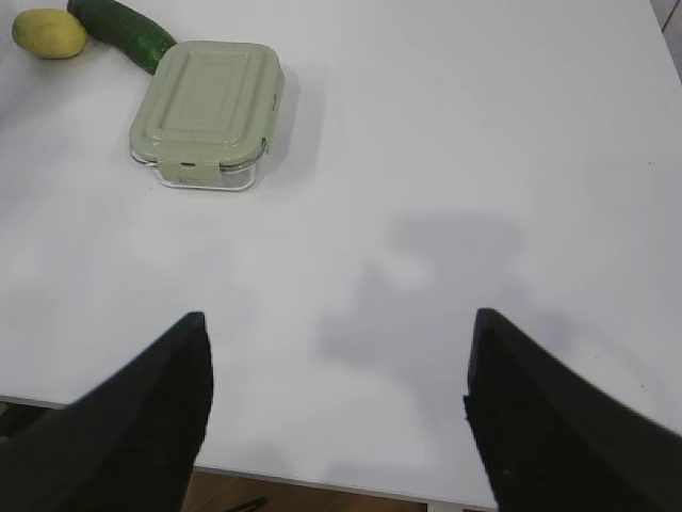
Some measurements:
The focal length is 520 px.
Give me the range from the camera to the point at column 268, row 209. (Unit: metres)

Roughly 0.428 metres from the viewpoint.

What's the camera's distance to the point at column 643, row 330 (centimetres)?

It's roughly 36.9 centimetres from the lens.

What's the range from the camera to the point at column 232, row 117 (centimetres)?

Roughly 40.6 centimetres from the viewpoint.

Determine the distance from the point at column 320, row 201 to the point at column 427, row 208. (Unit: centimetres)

My estimate is 8.9 centimetres.

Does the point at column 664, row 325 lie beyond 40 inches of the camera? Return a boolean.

False

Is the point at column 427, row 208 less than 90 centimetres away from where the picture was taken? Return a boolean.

True

